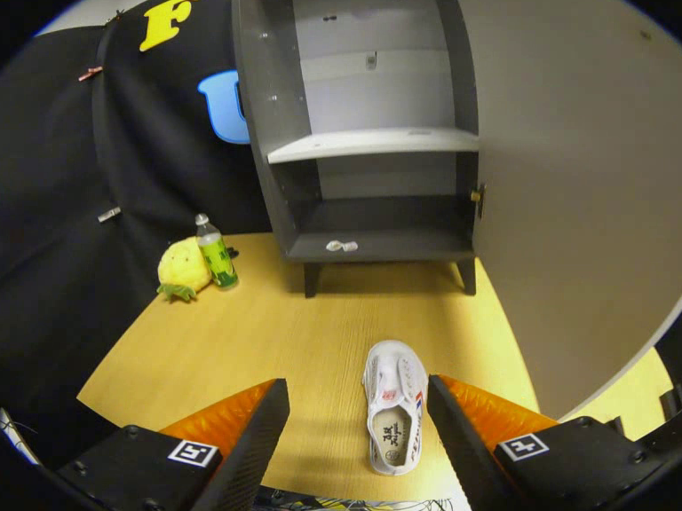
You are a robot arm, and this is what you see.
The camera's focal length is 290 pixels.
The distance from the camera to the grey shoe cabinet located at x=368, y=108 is 59.7 cm.
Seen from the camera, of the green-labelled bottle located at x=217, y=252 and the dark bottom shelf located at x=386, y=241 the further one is the green-labelled bottle.
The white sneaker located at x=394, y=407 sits 29.6 cm from the camera.
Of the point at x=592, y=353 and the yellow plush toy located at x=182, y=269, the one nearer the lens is the point at x=592, y=353.
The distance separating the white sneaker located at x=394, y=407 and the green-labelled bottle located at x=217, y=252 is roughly 51.1 cm.
